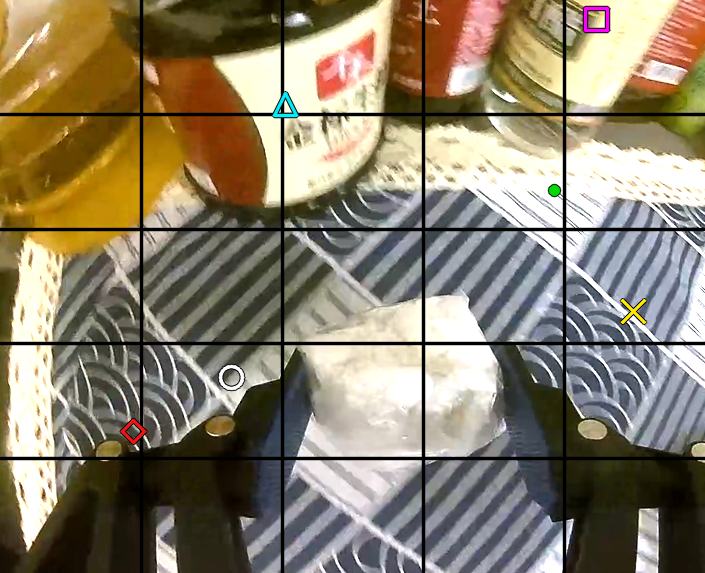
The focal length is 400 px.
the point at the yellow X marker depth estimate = 161 mm
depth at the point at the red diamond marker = 150 mm
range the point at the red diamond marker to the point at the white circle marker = 55 mm
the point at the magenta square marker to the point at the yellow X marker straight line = 137 mm
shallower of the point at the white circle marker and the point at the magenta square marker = the point at the magenta square marker
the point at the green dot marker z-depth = 182 mm
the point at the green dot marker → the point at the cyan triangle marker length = 144 mm
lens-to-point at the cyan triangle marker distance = 111 mm
